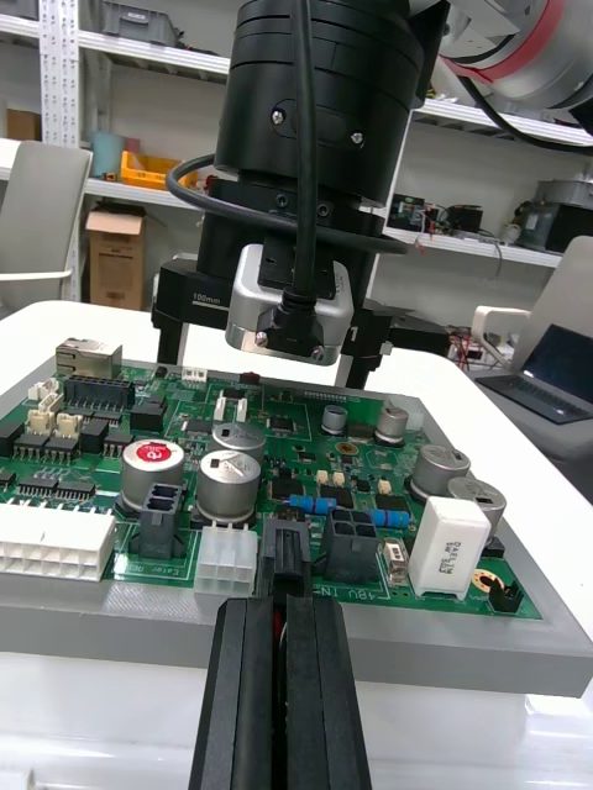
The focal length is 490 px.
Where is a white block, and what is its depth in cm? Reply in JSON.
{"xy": [451, 543], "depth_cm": 12.4}
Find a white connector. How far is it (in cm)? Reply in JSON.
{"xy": [225, 564], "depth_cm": 11.7}
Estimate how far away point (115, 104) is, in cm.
255.2
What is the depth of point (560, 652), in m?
0.12
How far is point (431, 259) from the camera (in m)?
2.96
